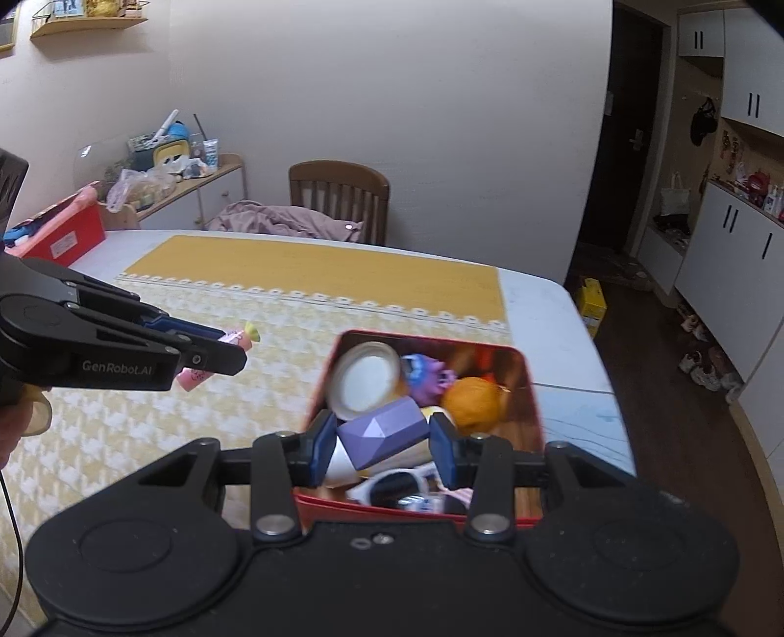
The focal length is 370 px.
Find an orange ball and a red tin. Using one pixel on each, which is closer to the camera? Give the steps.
Orange ball: at (473, 402), depth ≈ 29.2 cm
Red tin: at (519, 408), depth ≈ 32.4 cm
Compare the depths: 29.2 < 32.4
Closer: orange ball
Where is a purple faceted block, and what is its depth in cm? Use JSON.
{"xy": [387, 431], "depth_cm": 13.8}
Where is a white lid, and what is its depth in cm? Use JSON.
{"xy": [365, 382], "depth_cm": 31.7}
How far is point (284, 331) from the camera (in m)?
0.445
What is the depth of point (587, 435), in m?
0.332
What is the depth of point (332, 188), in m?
1.210
